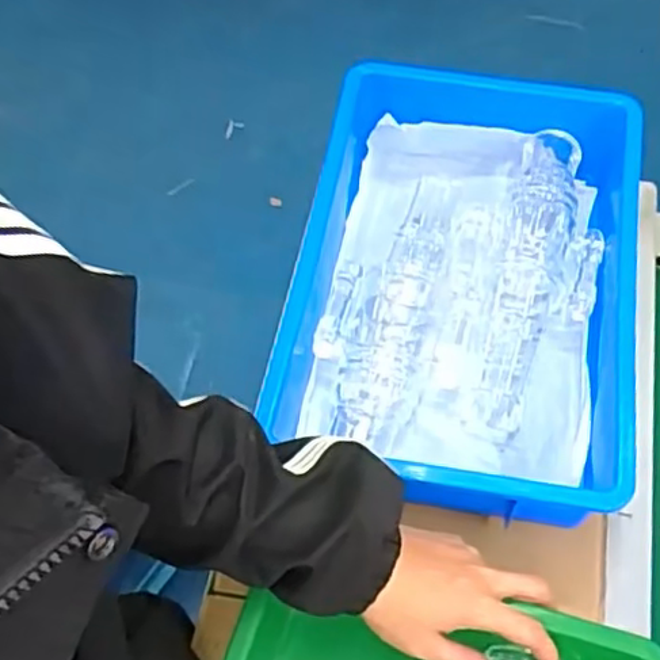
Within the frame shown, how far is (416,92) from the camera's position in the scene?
30.98 inches

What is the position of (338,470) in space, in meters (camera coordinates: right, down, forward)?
(0.005, 0.089, 0.500)

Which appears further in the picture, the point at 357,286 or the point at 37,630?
the point at 357,286

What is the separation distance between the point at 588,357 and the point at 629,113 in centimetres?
24.2

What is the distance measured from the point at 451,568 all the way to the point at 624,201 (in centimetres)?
45.9

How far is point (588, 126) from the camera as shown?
0.77 meters

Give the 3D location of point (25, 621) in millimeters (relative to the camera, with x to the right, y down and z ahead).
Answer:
(-87, 84, 228)

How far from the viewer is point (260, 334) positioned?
5.893 ft

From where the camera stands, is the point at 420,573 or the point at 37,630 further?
the point at 420,573

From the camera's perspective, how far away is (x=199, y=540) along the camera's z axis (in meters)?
0.45

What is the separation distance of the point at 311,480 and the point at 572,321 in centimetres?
33.5

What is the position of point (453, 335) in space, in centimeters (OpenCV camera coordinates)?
(10.5, 0.5, 68.2)

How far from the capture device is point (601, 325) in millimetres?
679

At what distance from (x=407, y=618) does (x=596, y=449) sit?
247mm

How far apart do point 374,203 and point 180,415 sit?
401mm

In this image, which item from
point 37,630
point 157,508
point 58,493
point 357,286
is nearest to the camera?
point 58,493

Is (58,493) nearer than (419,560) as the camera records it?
Yes

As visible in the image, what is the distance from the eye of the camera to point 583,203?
788 mm

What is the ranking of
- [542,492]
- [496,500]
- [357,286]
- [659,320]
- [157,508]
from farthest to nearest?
[659,320]
[357,286]
[496,500]
[542,492]
[157,508]

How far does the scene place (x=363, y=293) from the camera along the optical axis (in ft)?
2.30

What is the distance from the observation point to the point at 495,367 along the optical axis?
2.202 feet

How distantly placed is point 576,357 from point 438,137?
0.861 feet

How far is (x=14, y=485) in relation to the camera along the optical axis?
20.7 centimetres
